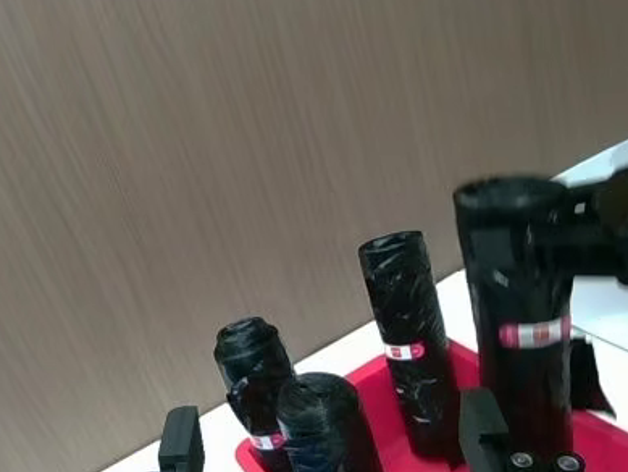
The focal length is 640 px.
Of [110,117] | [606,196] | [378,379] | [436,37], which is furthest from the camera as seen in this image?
[436,37]

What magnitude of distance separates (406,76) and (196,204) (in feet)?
0.812

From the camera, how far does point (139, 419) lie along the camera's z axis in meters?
0.579

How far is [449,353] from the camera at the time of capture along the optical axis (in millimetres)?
457

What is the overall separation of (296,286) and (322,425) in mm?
342

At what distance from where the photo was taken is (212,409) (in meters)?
0.612

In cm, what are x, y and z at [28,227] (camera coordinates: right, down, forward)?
(-22.6, -0.7, 49.8)

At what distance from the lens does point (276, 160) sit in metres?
0.588

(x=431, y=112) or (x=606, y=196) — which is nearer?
(x=606, y=196)

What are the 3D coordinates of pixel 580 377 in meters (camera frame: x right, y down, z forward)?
(0.149, 0.079, 0.361)

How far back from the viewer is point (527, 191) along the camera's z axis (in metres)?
0.284

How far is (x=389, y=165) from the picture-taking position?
0.649m

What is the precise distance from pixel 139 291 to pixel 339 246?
202 mm

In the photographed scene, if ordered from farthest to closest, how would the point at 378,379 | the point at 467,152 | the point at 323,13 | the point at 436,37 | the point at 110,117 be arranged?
the point at 467,152 → the point at 436,37 → the point at 323,13 → the point at 110,117 → the point at 378,379

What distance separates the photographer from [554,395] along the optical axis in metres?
0.325

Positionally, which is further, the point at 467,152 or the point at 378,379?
the point at 467,152

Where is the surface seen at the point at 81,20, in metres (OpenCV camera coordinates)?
(-0.180, -0.167, 0.482)

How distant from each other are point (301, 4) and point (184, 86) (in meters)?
0.131

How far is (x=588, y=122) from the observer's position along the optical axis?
0.772 metres

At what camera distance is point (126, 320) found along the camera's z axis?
0.553m

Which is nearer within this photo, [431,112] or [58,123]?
[58,123]

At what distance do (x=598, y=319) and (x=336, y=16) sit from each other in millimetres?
350

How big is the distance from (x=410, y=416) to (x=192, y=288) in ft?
0.753
